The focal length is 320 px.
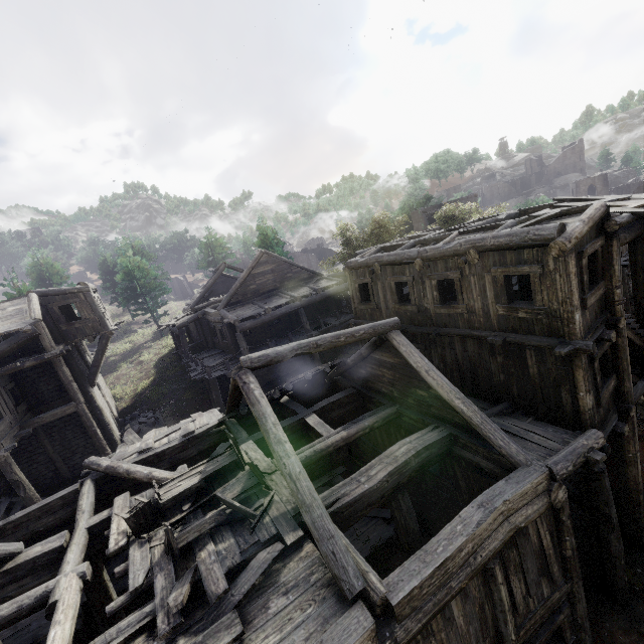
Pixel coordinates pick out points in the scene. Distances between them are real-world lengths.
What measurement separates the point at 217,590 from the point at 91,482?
7206 millimetres

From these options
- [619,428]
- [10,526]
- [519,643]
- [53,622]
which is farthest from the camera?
[10,526]

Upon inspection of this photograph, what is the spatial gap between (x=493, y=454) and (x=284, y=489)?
509cm

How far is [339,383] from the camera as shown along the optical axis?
13.7m

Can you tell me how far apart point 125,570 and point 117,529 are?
125 centimetres

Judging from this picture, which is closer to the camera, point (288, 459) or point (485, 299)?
point (288, 459)

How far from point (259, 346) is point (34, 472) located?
44.6ft

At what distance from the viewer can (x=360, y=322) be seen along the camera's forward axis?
1548 centimetres

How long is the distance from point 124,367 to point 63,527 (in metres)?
21.8

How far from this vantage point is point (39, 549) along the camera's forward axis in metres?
8.02

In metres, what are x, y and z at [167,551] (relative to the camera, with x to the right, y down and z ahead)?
(-3.21, 4.78, 6.70)

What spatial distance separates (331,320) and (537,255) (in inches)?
644

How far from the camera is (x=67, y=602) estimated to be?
636 centimetres

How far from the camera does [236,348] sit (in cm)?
2141

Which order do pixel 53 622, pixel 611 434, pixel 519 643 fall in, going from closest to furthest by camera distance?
pixel 53 622, pixel 519 643, pixel 611 434

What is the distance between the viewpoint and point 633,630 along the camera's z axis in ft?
28.1

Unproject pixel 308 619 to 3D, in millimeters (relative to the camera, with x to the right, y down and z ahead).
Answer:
(-218, 4765, 5160)

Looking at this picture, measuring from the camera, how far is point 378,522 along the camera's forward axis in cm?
1252

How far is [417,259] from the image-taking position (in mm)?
11516

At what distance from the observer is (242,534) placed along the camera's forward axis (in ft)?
22.4

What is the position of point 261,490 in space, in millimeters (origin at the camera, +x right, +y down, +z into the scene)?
(-1504, 4163, 7953)

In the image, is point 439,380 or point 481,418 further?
point 439,380

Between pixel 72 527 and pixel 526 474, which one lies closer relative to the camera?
pixel 526 474
